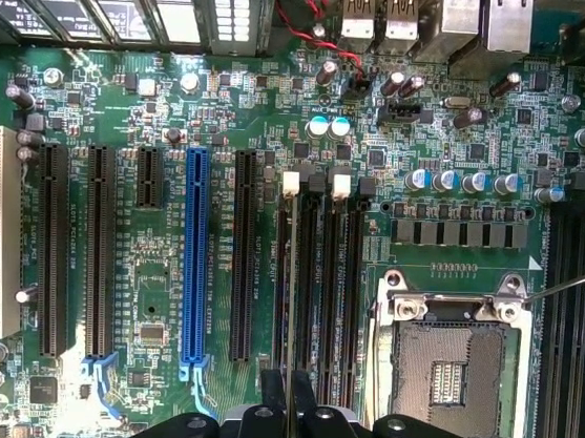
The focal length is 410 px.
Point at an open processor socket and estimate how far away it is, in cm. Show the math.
Pixel: (448, 368)
Endpoints: (367, 361), (529, 367)
Apparent size = sqrt((529 - 367)^2 + (367 - 361)^2) = 162 px
Actual size: about 7.8 cm
Distance = focal length * actual size / apparent size = 410 * 7.8 / 162 = 19.7 cm
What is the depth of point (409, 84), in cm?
17.3
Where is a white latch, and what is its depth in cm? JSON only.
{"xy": [291, 186], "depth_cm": 16.5}
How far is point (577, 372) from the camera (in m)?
0.190
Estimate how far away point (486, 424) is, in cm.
19.0
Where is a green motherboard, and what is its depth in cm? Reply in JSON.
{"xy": [149, 315], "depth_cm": 18.4}
